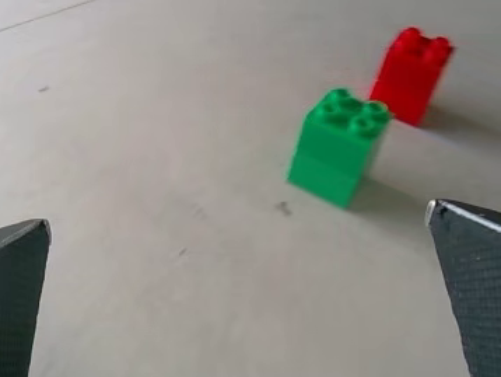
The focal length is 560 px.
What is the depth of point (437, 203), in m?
0.100
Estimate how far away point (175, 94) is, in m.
0.296
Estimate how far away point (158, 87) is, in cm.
29.9
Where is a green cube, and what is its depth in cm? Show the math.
Pixel: (344, 128)
Opposite edges: (315, 193), (356, 100)
Apparent size = √((356 - 315)² + (193 - 100)²) = 102 px
True size ≈ 4.5 cm
Depth = focal length · true size / apparent size = 560 · 4.5 / 102 = 24.7 cm
